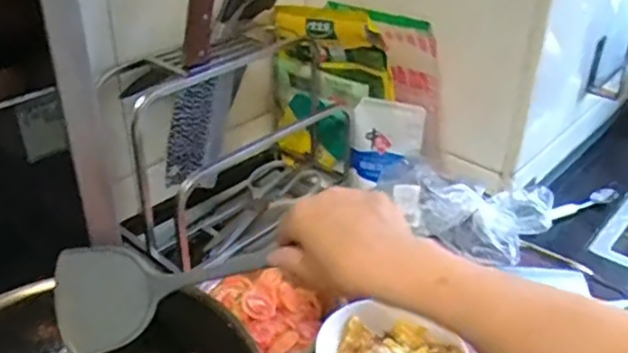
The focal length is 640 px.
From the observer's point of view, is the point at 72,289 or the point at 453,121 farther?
the point at 453,121

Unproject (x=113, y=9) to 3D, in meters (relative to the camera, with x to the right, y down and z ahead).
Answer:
(-0.243, -0.202, 0.773)

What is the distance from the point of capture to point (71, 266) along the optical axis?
0.58 m

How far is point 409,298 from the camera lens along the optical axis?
1.338ft

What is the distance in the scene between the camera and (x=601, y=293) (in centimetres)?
81.9

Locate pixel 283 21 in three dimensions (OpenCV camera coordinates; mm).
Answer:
(-45, -232, 952)

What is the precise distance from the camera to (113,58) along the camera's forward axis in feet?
2.62

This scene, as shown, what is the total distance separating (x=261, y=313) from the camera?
2.466ft

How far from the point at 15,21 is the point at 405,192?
49.0 centimetres

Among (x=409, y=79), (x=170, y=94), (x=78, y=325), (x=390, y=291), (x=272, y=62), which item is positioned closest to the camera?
(x=390, y=291)

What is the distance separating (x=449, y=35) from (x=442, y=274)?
0.64m

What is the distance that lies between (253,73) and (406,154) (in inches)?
11.49

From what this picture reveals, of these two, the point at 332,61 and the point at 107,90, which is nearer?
the point at 107,90

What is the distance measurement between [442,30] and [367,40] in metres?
0.15

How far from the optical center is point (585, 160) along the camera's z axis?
4.336 feet

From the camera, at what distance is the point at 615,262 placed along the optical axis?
3.059 feet

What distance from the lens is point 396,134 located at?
36.35 inches

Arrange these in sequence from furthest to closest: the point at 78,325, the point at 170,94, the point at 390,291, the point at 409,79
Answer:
the point at 409,79
the point at 170,94
the point at 78,325
the point at 390,291

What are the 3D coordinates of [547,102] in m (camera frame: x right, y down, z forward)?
(0.381, -0.120, 1.038)

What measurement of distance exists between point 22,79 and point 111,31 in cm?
17.7

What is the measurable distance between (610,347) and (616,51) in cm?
98.9

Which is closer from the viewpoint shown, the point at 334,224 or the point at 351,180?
the point at 334,224

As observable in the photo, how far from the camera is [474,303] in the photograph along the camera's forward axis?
39.6cm
